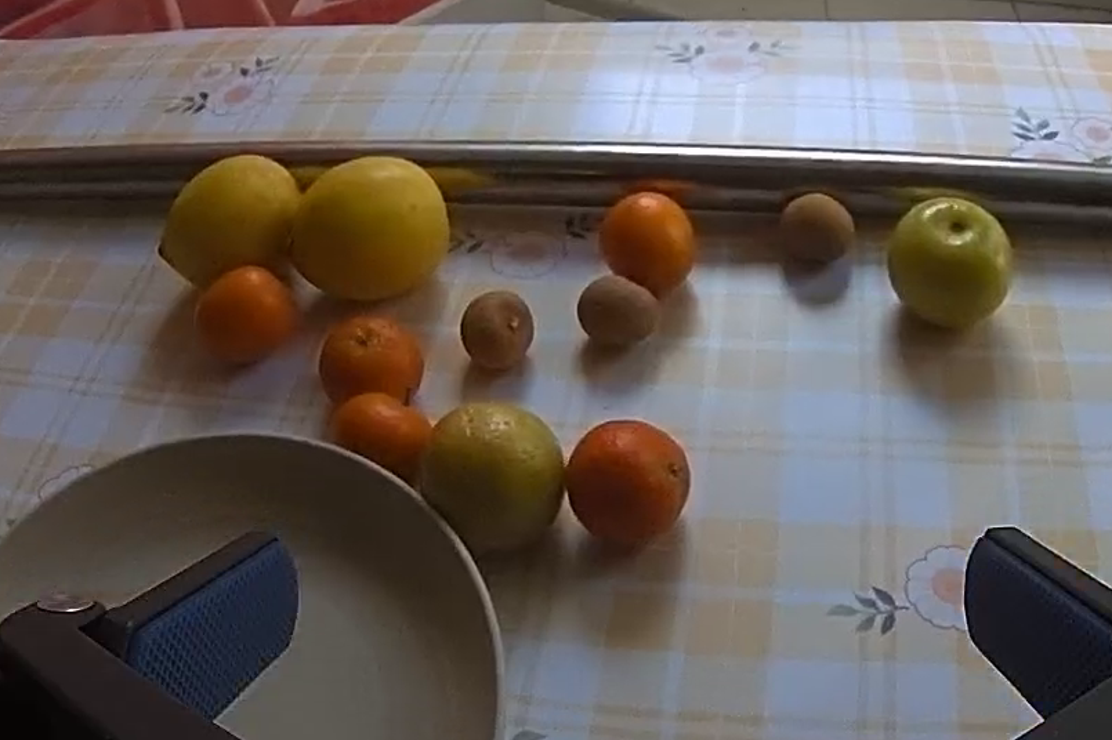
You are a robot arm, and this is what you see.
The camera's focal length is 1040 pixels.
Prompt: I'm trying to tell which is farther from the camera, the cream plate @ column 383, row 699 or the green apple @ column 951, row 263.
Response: The green apple is further away.

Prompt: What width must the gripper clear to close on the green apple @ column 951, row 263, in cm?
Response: 4.8 cm

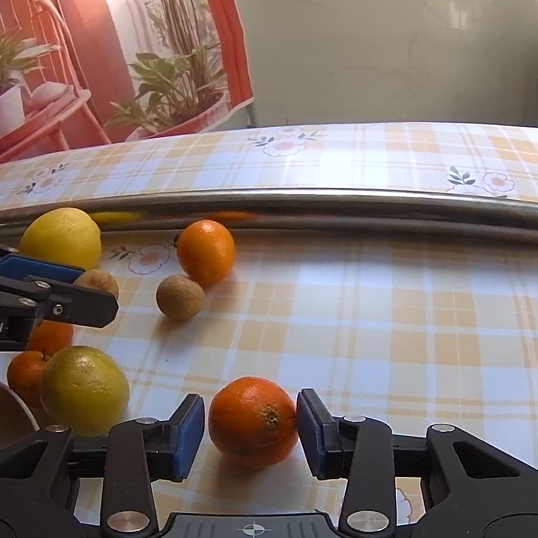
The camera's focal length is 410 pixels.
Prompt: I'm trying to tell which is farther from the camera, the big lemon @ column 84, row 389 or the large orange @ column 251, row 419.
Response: The big lemon is further away.

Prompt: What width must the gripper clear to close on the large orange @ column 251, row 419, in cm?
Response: 3.4 cm

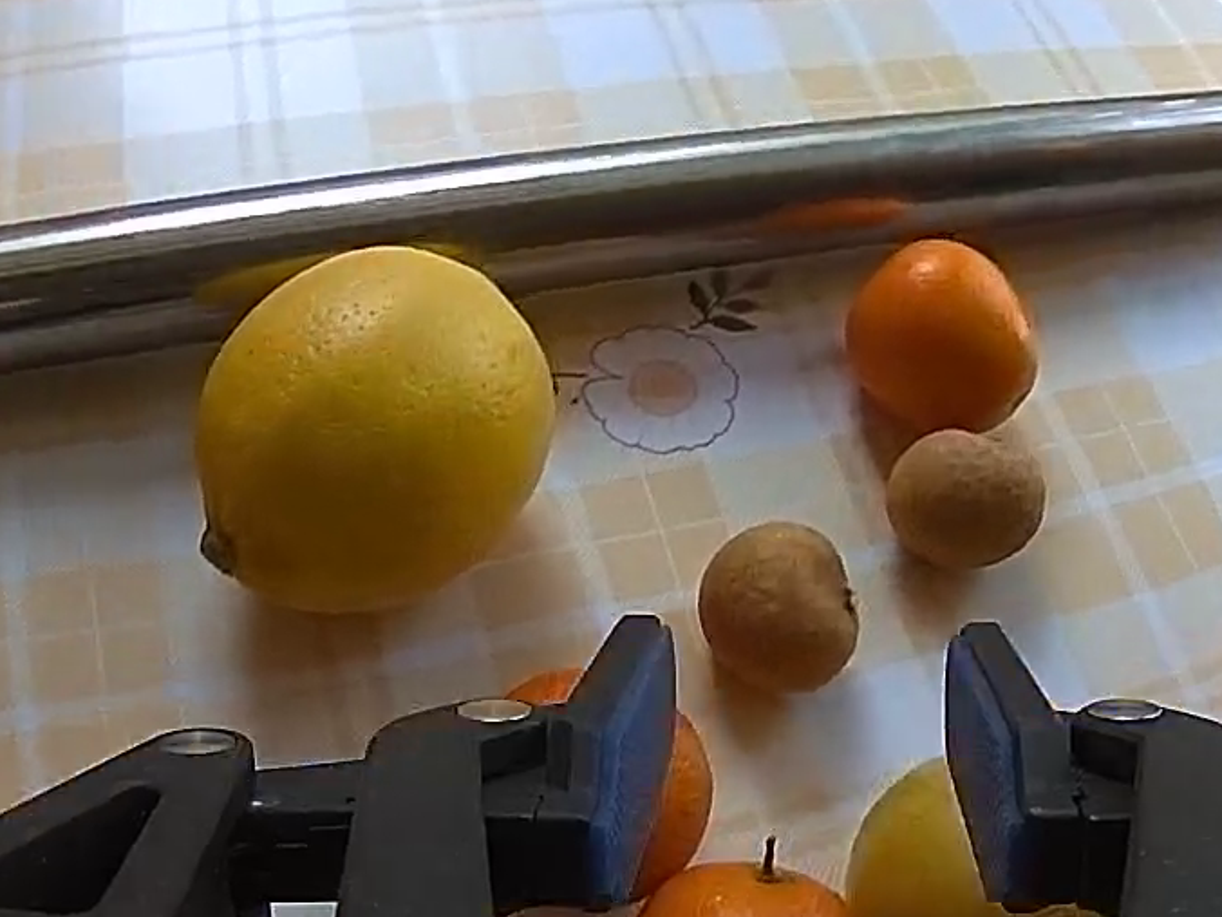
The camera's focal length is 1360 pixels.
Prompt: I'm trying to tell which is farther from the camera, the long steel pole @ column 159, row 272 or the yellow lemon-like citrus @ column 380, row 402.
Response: The long steel pole is further away.

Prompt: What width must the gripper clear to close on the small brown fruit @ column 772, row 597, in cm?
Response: 2.6 cm

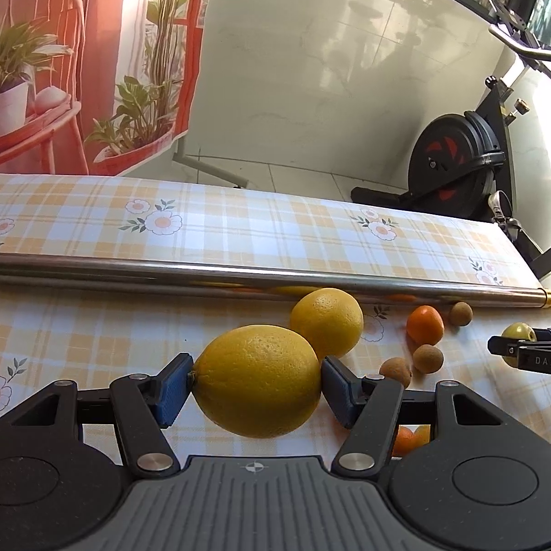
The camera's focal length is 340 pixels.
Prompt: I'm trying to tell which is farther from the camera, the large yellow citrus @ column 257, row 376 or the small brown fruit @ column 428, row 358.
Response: The small brown fruit is further away.

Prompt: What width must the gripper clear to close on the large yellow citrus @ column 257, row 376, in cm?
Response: 5.2 cm

